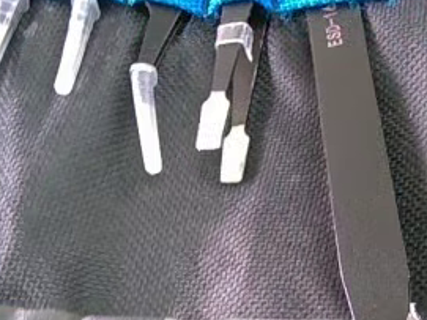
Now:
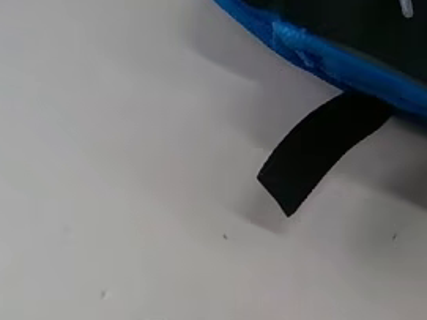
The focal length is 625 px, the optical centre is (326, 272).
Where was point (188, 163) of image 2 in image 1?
out of view
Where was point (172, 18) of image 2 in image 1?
out of view
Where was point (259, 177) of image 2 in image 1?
out of view
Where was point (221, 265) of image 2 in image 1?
out of view
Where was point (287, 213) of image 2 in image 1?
out of view
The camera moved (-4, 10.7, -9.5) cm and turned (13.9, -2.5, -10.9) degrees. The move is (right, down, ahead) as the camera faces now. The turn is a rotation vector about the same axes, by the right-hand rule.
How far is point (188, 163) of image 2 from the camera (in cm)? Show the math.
Match in image 1: out of view, so can't triangulate
Depth ≈ 16.5 cm
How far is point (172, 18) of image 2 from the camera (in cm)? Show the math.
Match in image 1: out of view, so can't triangulate
Depth ≈ 19.2 cm
